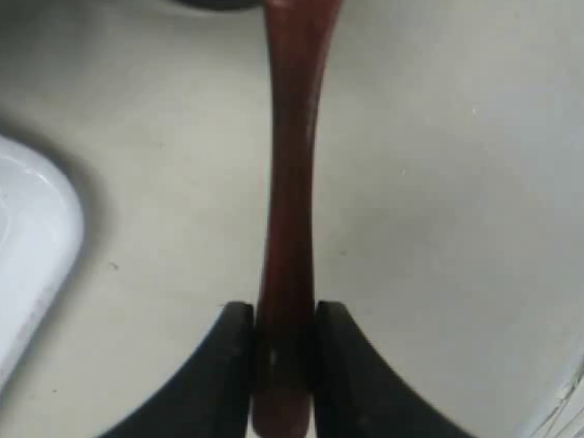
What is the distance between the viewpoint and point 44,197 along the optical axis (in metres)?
0.159

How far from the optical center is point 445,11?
0.715 ft

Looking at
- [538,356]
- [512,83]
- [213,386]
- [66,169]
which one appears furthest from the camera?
[538,356]

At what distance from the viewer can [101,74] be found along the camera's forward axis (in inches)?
6.17

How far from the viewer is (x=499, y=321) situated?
0.383m

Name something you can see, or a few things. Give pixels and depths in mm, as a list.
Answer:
- spoon (290, 183): 101 mm

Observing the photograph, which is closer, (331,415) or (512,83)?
(331,415)

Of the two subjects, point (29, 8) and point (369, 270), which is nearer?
point (29, 8)

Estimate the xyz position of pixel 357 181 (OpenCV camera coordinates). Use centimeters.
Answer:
(3.1, -1.7, 23.7)

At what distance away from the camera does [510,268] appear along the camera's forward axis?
353 millimetres

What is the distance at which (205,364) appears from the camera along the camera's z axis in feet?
0.288

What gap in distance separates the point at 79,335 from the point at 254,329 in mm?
115

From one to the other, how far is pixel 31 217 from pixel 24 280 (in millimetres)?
22

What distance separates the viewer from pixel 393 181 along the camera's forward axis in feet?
0.821

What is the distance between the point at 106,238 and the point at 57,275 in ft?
0.069

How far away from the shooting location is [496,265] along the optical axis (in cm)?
34.2

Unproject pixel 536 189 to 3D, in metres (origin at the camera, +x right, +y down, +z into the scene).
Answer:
(0.154, -0.019, 0.323)

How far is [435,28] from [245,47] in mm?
92
